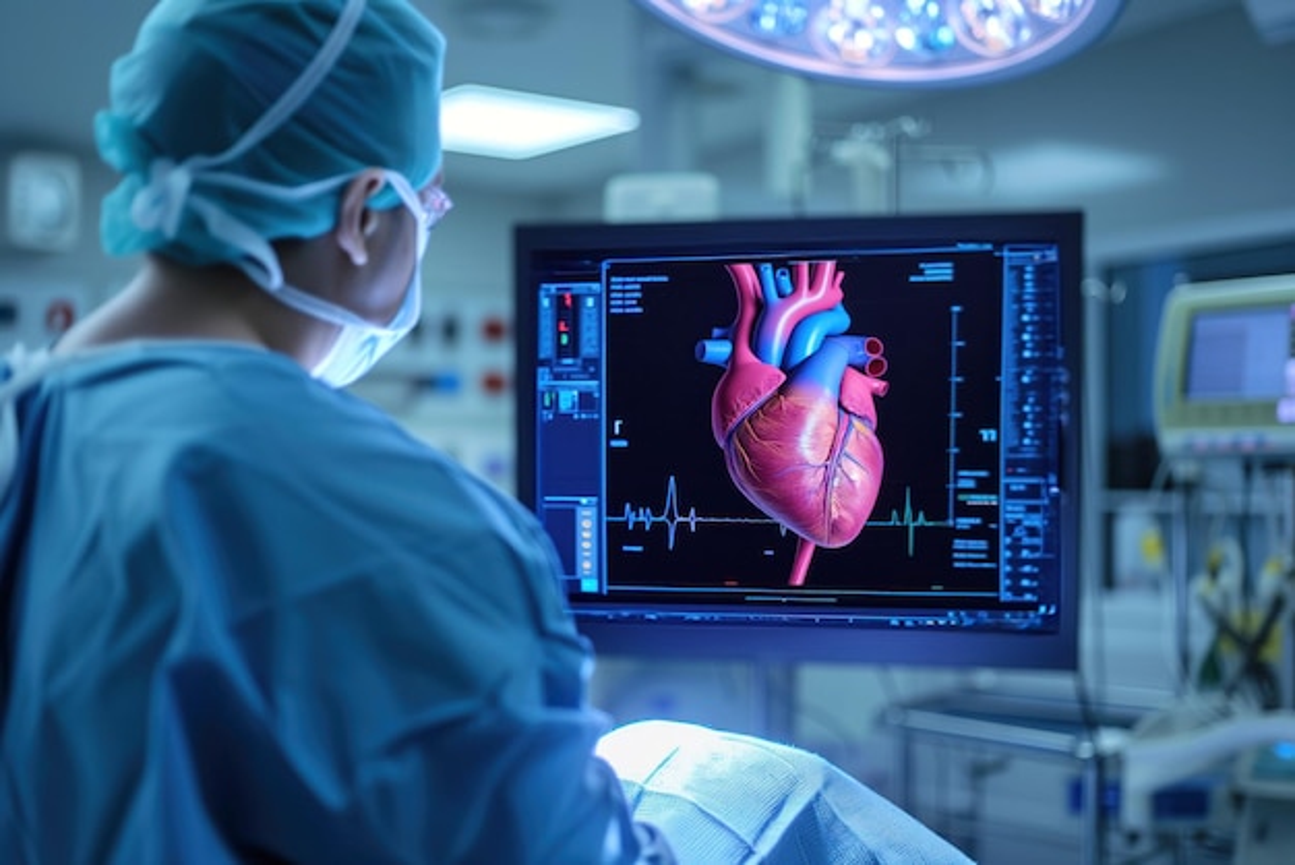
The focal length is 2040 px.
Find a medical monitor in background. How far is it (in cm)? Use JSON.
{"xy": [809, 433], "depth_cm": 168.9}
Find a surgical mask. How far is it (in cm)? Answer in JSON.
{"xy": [358, 330], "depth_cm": 146.1}
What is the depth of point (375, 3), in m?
1.42
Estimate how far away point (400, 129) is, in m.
1.43
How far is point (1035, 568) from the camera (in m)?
1.68
